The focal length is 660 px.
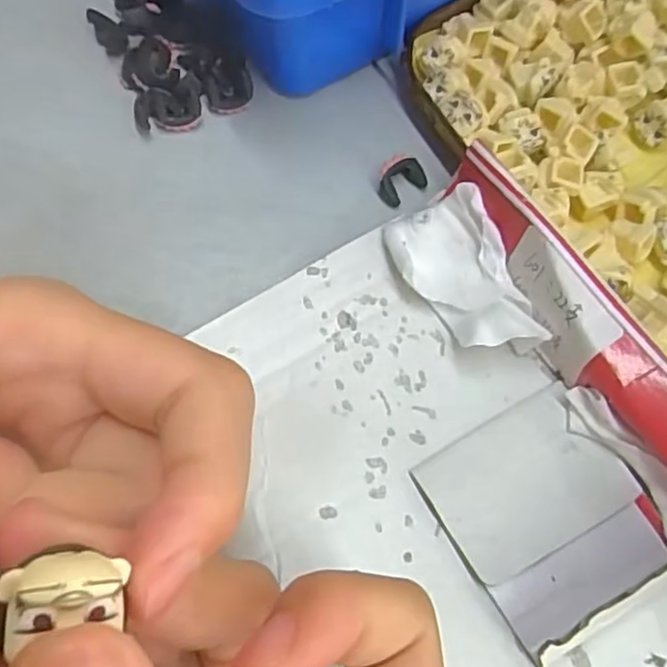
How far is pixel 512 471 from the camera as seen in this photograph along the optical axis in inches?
7.18

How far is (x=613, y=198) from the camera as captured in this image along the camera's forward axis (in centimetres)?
20.7

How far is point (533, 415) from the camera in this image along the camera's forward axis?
189 millimetres

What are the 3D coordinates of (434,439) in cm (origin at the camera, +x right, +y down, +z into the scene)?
(2.9, 3.0, 18.9)

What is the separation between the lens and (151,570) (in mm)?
92

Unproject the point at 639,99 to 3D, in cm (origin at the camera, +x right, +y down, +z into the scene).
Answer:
(10.3, -7.9, 22.2)

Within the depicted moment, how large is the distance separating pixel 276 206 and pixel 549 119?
95 mm

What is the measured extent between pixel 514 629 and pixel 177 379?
0.374 feet

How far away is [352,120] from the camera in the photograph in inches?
9.06

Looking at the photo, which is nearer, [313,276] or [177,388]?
[177,388]

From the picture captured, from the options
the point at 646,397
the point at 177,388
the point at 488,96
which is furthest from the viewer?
the point at 488,96

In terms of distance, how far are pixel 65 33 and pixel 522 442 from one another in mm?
216

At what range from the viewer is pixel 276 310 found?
0.666ft

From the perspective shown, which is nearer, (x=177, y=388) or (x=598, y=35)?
(x=177, y=388)

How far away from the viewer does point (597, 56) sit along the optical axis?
222mm

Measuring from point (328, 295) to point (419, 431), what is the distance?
0.050 meters

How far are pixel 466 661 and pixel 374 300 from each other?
4.04 inches

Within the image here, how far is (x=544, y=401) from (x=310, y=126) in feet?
0.398

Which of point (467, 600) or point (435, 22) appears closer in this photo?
point (467, 600)

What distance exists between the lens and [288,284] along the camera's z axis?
8.11 inches

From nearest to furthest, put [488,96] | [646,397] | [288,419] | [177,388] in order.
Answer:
1. [177,388]
2. [646,397]
3. [288,419]
4. [488,96]

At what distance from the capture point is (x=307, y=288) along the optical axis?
0.206 meters

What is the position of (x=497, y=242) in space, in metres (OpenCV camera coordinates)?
(0.049, -0.027, 0.199)
